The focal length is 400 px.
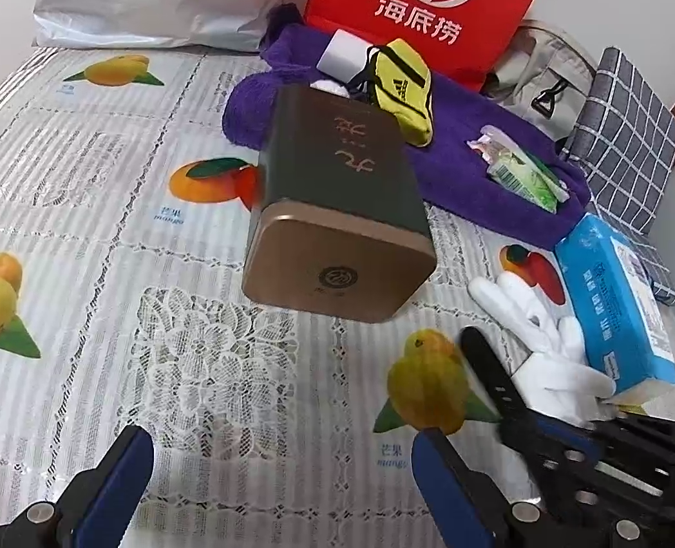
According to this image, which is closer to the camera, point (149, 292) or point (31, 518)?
point (31, 518)

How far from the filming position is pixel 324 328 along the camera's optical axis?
202 mm

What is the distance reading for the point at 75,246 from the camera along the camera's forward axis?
17.5 centimetres

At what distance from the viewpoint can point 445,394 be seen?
0.679 ft

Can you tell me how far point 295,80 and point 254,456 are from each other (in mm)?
252

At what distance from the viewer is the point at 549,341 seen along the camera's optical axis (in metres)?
0.253

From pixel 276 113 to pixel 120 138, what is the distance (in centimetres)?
11.7

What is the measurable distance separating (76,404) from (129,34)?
34.1 cm

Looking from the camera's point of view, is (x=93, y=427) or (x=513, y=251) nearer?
(x=93, y=427)

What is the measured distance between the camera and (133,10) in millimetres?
262

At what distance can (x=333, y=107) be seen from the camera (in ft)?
0.703

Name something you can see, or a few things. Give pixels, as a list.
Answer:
- fruit-printed plastic lace cloth (45, 215)

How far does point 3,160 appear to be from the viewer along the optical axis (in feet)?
0.614

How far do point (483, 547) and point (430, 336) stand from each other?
0.166m

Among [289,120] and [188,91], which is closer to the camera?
[289,120]

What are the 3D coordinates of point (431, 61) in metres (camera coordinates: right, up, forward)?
(0.115, 0.250, 0.408)

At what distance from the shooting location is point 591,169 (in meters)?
0.435

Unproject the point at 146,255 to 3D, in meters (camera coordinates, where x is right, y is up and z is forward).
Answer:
(-0.098, 0.011, 0.188)
